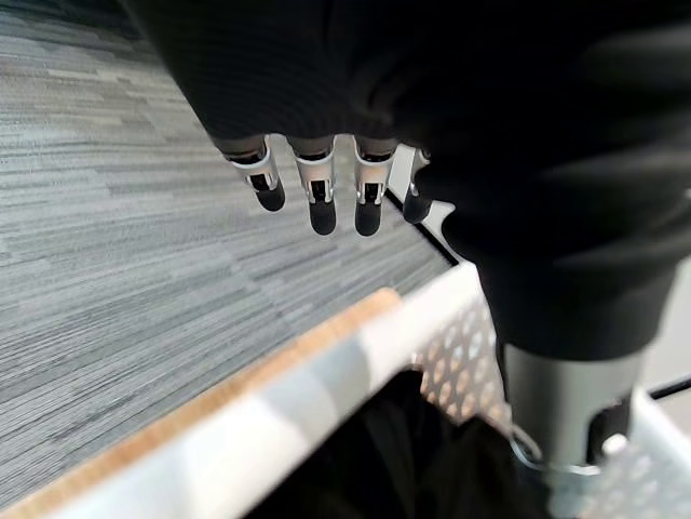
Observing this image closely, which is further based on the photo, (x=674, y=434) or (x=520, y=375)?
(x=674, y=434)

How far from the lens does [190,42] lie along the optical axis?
60mm

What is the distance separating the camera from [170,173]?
0.79 metres

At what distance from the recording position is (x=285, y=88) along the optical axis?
67 mm

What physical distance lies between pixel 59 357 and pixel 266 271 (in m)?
0.39

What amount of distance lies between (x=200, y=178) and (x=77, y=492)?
30.64 inches

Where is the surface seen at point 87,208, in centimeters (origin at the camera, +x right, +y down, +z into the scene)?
(-49.9, -13.7, 63.9)

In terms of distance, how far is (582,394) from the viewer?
8.0 cm

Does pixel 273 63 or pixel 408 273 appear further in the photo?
pixel 408 273

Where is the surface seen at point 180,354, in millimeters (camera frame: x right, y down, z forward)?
(-291, 125, 576)

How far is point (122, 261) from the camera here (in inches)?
24.23

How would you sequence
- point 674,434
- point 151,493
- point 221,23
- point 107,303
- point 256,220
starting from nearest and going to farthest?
point 221,23, point 151,493, point 674,434, point 107,303, point 256,220

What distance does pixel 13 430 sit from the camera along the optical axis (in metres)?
0.41

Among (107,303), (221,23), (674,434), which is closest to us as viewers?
(221,23)

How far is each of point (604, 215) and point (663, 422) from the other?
0.646 ft

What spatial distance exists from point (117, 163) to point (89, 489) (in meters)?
0.77

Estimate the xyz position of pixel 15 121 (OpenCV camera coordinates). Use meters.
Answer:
(-0.664, -0.314, 0.656)

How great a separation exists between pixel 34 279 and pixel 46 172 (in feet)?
0.82

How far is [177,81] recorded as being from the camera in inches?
2.82

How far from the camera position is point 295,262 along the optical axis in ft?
2.76

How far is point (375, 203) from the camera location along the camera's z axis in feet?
0.52

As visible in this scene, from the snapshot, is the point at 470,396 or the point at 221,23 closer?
the point at 221,23

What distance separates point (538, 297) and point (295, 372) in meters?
0.13
